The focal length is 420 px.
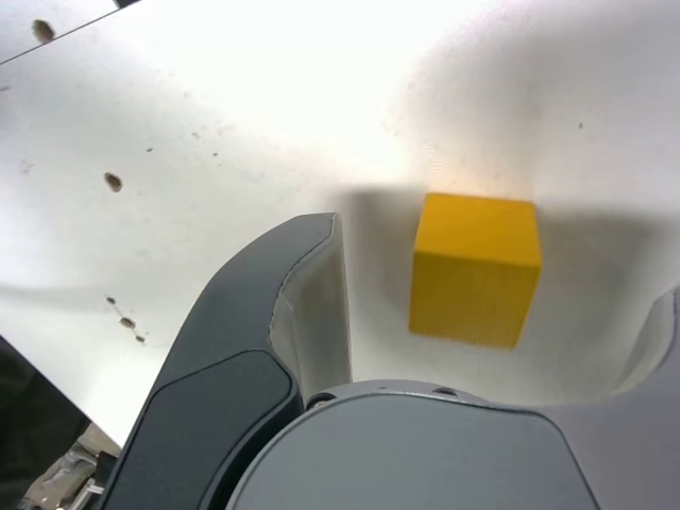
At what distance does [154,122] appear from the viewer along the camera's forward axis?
17.9cm

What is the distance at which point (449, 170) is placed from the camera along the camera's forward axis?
0.517 feet

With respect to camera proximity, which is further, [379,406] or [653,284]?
[653,284]

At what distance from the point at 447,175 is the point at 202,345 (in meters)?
0.12

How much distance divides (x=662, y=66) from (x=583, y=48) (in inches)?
0.89

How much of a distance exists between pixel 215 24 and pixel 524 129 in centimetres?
11.5

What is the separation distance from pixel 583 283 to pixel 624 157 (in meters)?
0.06

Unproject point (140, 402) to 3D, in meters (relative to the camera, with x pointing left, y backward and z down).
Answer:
(0.171, -0.359, 0.128)

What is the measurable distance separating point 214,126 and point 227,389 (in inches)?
5.21

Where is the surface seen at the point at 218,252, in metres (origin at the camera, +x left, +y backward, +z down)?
(0.062, -0.218, -0.002)

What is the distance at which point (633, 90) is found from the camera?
4.98 inches

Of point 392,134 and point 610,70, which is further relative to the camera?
point 392,134

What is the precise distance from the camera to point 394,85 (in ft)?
0.47

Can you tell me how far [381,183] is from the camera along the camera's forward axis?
0.17 metres

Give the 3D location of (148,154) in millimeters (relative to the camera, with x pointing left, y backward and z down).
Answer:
(87, -190, -47)

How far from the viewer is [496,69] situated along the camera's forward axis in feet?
0.43

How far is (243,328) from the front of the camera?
0.263 feet

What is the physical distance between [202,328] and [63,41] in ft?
0.51

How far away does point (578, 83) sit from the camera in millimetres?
129

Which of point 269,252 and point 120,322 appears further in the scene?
point 120,322

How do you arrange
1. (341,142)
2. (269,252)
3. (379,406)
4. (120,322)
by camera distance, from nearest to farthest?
(379,406), (269,252), (341,142), (120,322)

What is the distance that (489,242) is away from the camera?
0.453 ft

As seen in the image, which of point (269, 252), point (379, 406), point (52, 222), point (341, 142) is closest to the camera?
point (379, 406)
